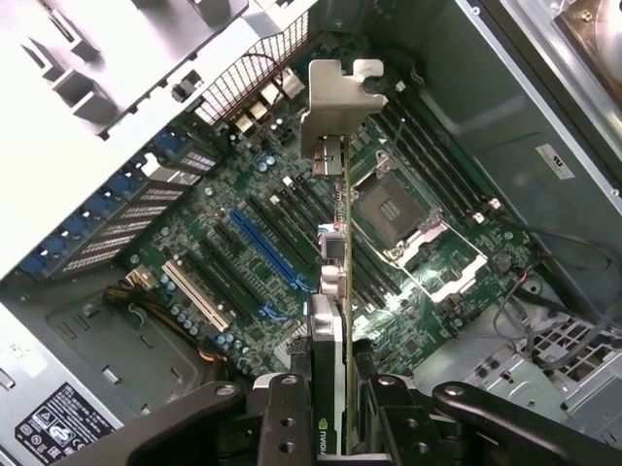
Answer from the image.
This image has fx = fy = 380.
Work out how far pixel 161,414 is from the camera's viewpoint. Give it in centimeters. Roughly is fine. 9 cm
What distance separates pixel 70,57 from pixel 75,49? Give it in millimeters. 29 mm
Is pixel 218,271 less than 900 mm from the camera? yes
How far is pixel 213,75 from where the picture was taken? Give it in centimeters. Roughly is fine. 22 cm
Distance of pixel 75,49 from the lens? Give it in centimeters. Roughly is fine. 35 cm
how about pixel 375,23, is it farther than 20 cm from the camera yes
